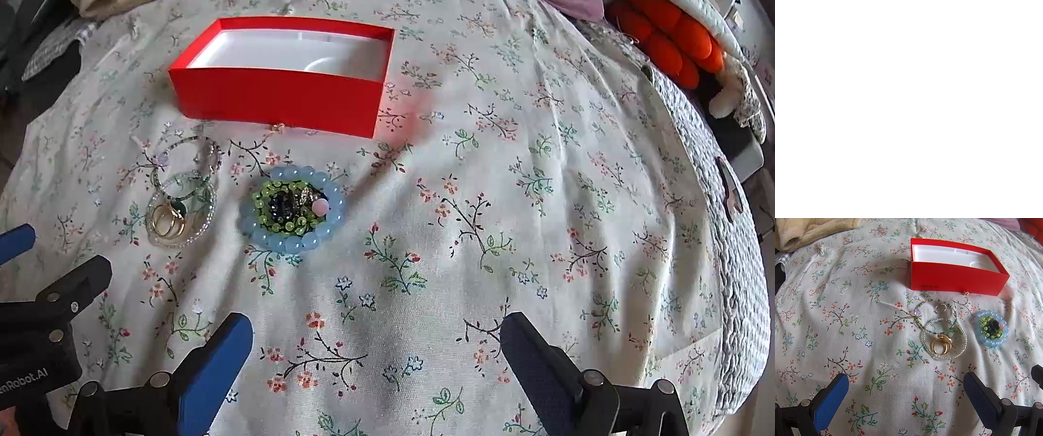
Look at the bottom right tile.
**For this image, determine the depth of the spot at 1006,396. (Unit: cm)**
~13.4 cm

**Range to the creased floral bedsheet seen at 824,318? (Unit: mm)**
~200 mm

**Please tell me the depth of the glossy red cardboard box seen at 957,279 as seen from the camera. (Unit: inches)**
~8.0 in

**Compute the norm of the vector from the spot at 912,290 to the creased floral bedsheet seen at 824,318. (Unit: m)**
~0.162 m

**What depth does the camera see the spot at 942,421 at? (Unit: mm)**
~128 mm

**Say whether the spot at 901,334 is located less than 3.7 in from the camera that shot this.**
no

